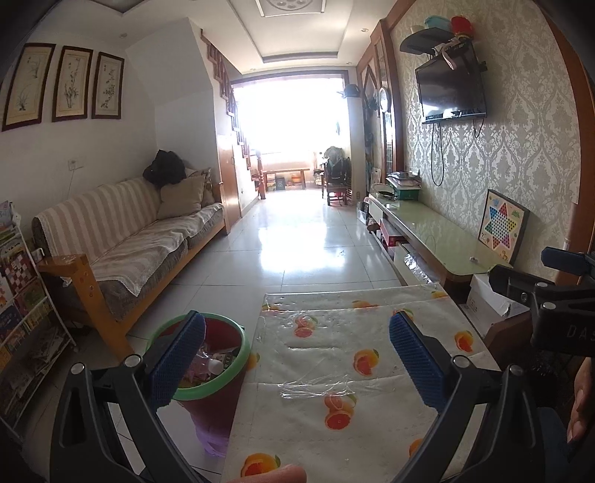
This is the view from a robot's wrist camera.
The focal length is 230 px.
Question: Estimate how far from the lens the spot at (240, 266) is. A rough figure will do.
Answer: 6 feet

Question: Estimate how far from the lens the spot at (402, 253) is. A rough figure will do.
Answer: 4 feet

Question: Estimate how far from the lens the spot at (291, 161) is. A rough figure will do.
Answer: 15 feet

